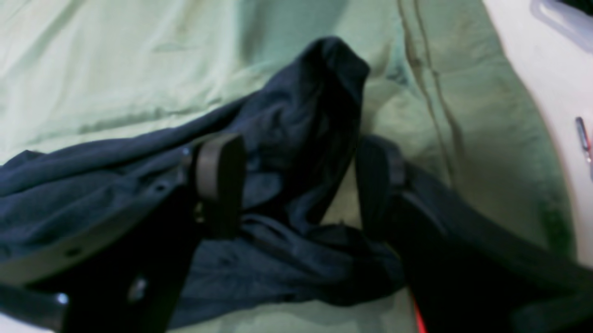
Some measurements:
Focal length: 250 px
The camera's distance to the spot at pixel column 520, row 41 comes out to 16.8 centimeters.
The spot at pixel column 136, row 14 sits 25.6 centimeters from the camera.
From where the picture was taken, the spot at pixel column 491, row 206 is about 14.6 centimeters away.
Looking through the camera, the spot at pixel column 573, row 88 is about 15.4 centimeters away.
Relative to the camera, the spot at pixel column 158, row 138 sits at a depth of 17.5 centimeters.
The real-world distance between the spot at pixel column 573, row 88 and the spot at pixel column 491, row 206 is approximately 9.3 centimeters.
